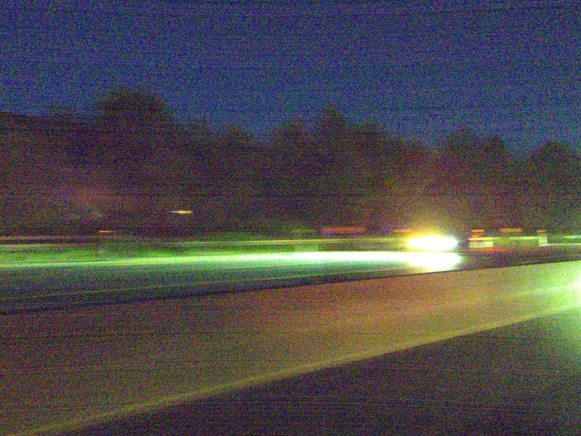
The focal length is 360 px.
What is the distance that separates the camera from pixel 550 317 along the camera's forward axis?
5985 mm

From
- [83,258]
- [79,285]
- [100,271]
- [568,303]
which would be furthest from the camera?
[83,258]

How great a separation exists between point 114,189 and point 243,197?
9848mm

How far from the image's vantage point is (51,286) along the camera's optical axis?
8436 mm

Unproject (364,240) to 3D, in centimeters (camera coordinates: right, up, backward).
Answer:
(623, -184, -3070)

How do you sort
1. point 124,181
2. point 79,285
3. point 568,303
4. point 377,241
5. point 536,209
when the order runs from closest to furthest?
point 568,303 < point 79,285 < point 124,181 < point 377,241 < point 536,209

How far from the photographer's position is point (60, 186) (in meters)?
22.3

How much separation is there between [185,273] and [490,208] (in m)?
46.1

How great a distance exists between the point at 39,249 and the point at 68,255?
1.42 meters

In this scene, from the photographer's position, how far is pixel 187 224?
2537 cm

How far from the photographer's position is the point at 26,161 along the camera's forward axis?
842 inches

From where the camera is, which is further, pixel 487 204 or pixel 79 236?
pixel 487 204

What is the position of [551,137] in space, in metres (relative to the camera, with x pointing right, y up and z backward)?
(45.49, 13.49, -65.50)

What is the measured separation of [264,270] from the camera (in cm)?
1194

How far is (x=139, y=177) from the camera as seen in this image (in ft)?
83.7

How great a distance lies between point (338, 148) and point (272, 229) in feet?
46.1

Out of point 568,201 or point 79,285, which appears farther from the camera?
point 568,201

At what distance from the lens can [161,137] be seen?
91.0 ft

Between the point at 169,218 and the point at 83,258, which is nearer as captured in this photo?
the point at 83,258

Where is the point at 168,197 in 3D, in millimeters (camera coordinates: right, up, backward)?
(-8591, 1411, -24732)

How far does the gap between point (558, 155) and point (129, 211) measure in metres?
70.6

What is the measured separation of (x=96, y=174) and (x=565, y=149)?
243ft

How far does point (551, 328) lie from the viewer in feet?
17.4
